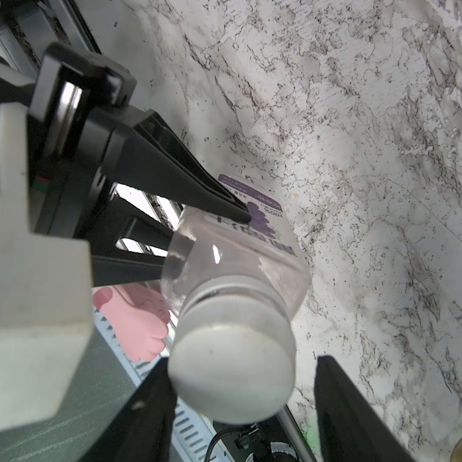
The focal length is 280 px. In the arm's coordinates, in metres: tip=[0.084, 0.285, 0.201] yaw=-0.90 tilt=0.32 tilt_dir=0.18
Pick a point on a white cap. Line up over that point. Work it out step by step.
White cap: pixel (233, 372)
Going straight down, the gripper lands at: (252, 376)
Error right in the image ≈ -0.007 m
Error up in the image ≈ 0.009 m
Image right, in the arm's axes = (cos(yaw), sin(yaw)) = (cos(-0.90), sin(-0.90)) = (0.622, -0.783)
Image up, in the arm's axes = (-sin(yaw), cos(yaw)) = (0.783, 0.622)
Move = error right × image right + error up × image up = -0.007 × (0.622, -0.783) + 0.009 × (0.783, 0.622) = (0.003, 0.011) m
Goal = tip + move = (0.084, 0.285) + (0.003, 0.011) = (0.087, 0.296) m
Length of the move = √(0.003² + 0.011²) = 0.011 m
Lined up already (within 0.02 m)? 0.011 < 0.02, so yes
